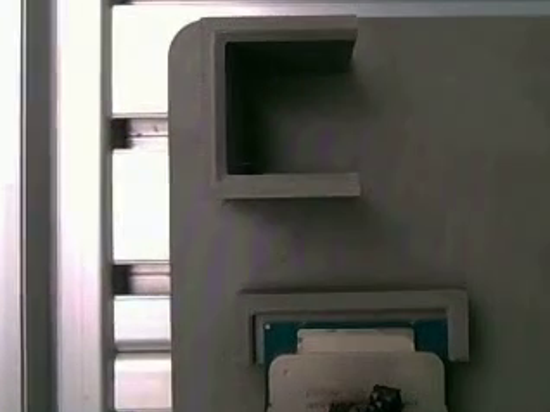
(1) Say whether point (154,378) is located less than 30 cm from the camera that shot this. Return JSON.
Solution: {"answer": true}
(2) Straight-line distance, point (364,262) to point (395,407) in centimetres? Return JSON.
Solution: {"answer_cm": 3.8}
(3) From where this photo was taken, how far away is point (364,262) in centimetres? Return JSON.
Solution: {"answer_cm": 18.1}
